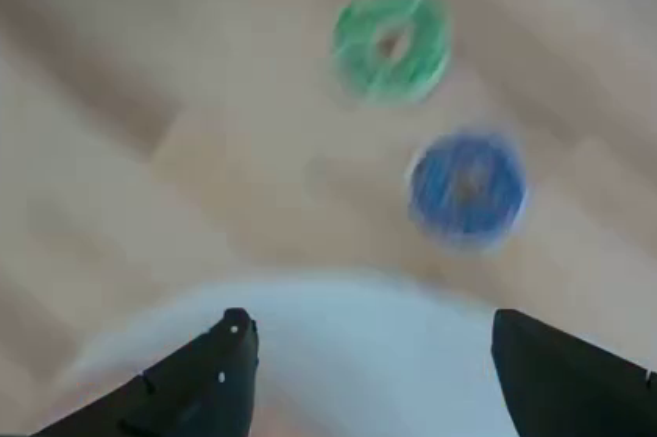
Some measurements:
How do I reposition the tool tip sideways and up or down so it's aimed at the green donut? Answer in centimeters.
1.4 cm to the right, 6.4 cm up
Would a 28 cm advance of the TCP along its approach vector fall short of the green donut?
No
